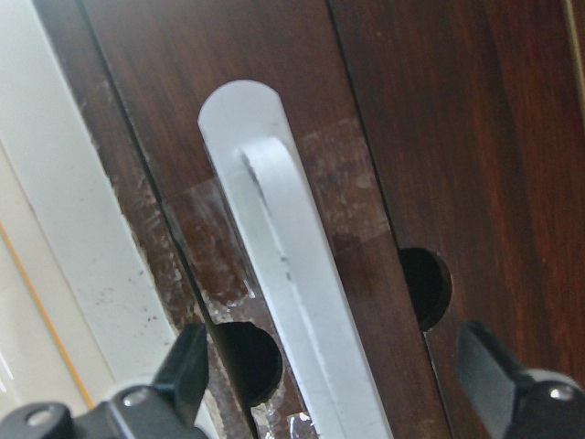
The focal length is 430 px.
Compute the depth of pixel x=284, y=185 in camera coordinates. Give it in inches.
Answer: About 4.8 inches
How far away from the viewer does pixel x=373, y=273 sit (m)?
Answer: About 0.171 metres
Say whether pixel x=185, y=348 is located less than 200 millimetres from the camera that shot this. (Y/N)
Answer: Y
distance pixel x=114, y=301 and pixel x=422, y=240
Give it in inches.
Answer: About 4.8 inches
